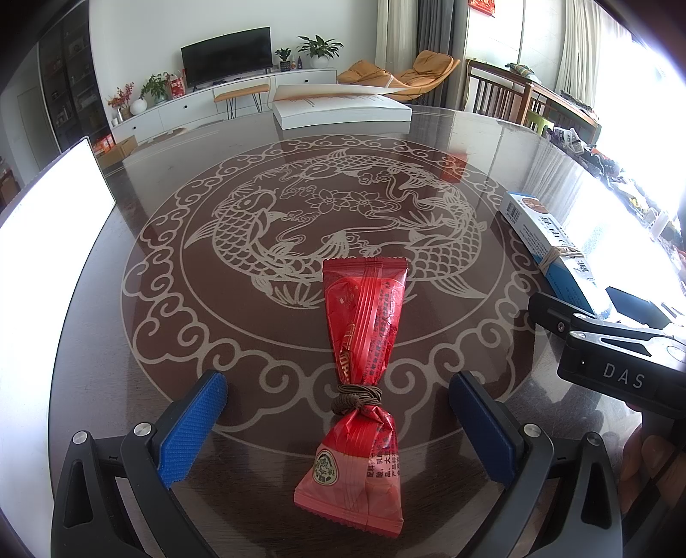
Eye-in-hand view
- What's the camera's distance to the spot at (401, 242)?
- The camera sees the spot at (401, 242) at a depth of 0.169 m.
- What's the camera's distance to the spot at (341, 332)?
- The camera sees the spot at (341, 332) at a depth of 0.103 m.
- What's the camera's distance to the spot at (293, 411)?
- The camera sees the spot at (293, 411) at a depth of 0.108 m.
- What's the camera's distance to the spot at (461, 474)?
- The camera sees the spot at (461, 474) at a depth of 0.088 m.
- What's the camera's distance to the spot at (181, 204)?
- The camera sees the spot at (181, 204) at a depth of 0.207 m.
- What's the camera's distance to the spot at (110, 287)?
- The camera sees the spot at (110, 287) at a depth of 0.150 m.
